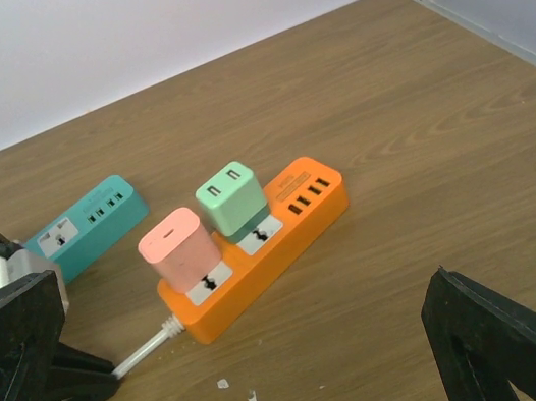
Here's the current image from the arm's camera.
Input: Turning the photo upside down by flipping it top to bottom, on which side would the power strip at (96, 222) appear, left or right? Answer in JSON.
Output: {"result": "left"}
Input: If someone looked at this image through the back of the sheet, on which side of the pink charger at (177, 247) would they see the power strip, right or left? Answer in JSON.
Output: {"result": "right"}
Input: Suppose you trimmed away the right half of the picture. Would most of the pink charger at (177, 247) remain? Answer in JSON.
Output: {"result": "yes"}
